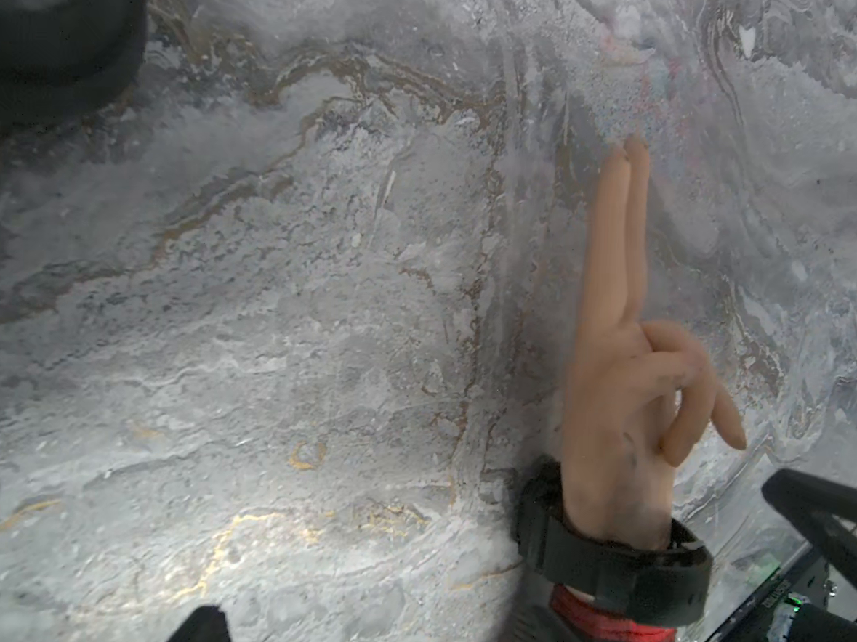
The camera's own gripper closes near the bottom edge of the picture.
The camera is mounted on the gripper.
Operator: what's the side-to-side gap from the fingers to the watch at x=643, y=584
Measure in cm.
Robot: right 11.8 centimeters
Operator: The watch — how far ahead of the fingertips along the approach axis in cm?
Robot: 8.6 centimeters
